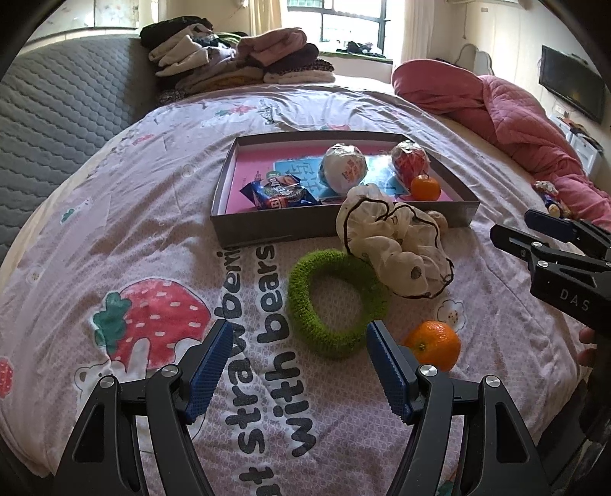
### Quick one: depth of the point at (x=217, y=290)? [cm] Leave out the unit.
17.9

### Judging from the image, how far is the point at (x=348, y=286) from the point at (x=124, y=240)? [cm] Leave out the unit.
25.4

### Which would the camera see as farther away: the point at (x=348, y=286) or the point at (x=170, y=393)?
point at (x=348, y=286)

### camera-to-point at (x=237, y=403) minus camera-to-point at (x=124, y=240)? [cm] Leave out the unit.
-9.7

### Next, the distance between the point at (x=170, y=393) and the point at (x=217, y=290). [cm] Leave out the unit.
12.2

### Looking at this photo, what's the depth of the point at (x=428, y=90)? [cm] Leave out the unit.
62.1

